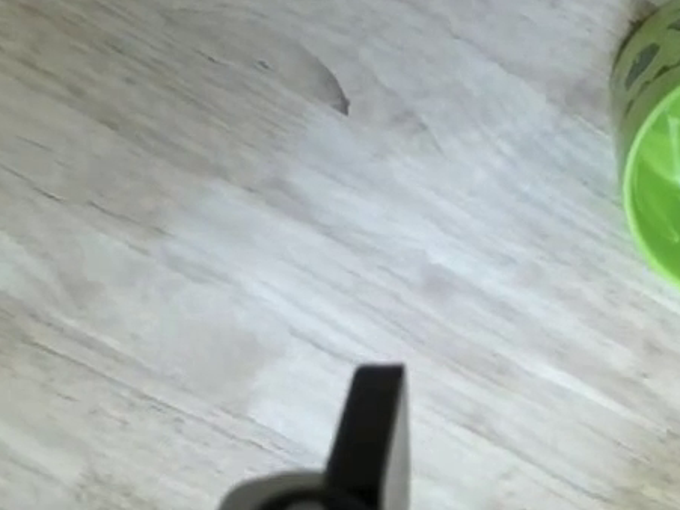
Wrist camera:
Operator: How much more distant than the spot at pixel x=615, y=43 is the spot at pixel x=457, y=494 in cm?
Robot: about 10.7 centimetres
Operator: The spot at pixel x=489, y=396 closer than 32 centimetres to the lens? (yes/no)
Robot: no
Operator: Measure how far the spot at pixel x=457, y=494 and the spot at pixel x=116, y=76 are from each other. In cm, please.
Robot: about 24.2 centimetres
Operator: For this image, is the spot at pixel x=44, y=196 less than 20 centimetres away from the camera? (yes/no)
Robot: no
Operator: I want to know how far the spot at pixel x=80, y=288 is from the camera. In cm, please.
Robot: about 50.5 centimetres
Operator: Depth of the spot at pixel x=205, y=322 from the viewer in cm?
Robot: about 50.2 centimetres
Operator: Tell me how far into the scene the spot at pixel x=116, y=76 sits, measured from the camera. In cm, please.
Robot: about 45.7 centimetres
